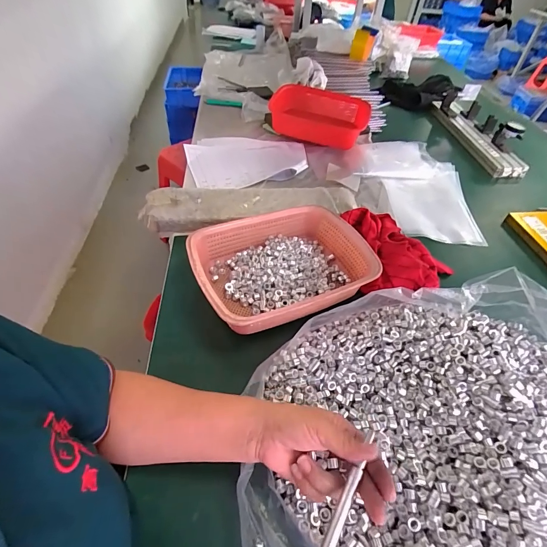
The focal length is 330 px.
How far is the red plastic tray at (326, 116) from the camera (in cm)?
103.2
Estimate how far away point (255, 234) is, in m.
0.54
